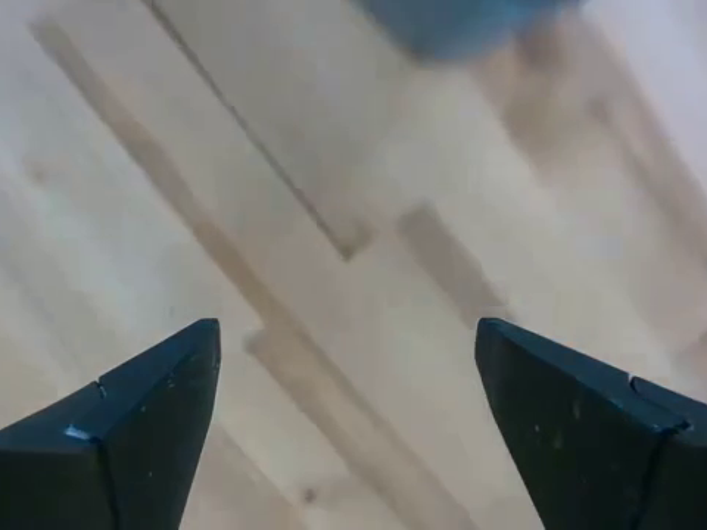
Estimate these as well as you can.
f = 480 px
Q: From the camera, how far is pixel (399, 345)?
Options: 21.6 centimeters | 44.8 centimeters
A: 21.6 centimeters
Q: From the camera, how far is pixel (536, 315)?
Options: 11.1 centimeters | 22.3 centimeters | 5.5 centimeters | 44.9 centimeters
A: 22.3 centimeters
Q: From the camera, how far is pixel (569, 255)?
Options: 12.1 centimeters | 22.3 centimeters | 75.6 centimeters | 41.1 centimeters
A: 22.3 centimeters
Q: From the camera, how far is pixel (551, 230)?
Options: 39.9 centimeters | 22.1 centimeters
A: 22.1 centimeters
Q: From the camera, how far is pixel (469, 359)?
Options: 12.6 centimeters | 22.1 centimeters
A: 22.1 centimeters
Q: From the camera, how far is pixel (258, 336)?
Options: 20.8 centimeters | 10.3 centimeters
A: 20.8 centimeters
